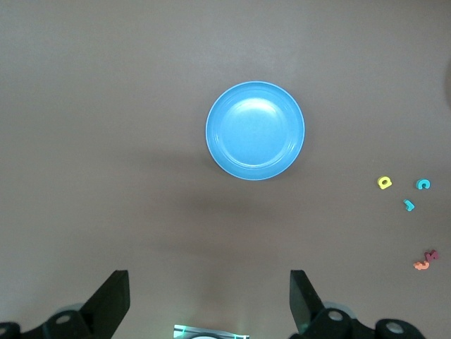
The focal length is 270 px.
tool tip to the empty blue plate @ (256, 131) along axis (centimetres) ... 41.0
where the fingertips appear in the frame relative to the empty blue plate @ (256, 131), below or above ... below
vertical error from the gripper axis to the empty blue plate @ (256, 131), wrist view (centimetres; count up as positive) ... 11.2
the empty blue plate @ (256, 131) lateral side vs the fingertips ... right
